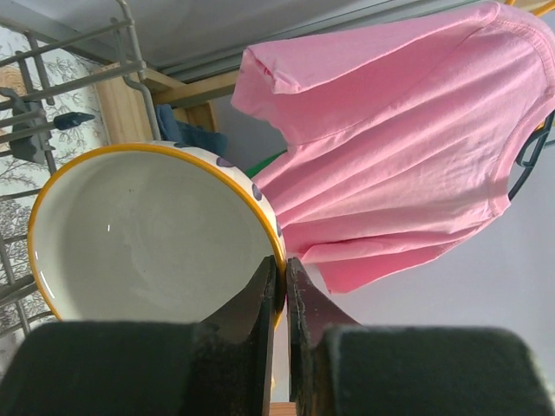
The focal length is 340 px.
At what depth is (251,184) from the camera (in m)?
0.134

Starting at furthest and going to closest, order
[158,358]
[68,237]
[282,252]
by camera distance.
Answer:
[68,237], [282,252], [158,358]

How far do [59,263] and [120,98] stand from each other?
28.8 cm

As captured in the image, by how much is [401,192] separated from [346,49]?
23.4 centimetres

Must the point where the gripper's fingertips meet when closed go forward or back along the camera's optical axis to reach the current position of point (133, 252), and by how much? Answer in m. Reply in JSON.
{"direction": "forward", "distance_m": 0.023}

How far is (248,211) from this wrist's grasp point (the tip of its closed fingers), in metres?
0.024

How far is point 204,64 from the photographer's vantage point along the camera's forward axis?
566mm

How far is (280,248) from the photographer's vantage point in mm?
128

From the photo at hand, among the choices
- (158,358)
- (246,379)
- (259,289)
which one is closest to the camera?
(158,358)

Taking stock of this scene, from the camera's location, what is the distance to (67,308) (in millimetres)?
158

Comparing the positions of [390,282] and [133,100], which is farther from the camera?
[390,282]

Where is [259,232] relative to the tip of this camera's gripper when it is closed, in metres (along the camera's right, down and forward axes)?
(-0.009, -0.009, 0.005)

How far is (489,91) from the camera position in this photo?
310 mm

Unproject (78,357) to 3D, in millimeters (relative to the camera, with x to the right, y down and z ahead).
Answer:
(-19, 14, 32)

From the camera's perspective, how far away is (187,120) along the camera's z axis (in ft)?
1.882

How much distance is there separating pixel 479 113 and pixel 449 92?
54 mm

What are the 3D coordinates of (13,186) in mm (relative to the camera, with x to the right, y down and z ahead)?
(-223, -21, 279)

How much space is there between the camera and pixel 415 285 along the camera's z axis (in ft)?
1.902

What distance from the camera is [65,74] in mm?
354

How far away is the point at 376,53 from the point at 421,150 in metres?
0.149

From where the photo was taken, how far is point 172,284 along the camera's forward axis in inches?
7.00

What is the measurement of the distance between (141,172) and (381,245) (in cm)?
45.2

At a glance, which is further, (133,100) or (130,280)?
(133,100)

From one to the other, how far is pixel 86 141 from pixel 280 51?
23.5cm

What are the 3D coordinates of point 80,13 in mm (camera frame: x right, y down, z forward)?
(-215, -213, 360)

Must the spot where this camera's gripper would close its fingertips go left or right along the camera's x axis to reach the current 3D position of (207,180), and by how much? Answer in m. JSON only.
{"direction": "left", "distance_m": 0.032}

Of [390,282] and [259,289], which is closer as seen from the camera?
[259,289]
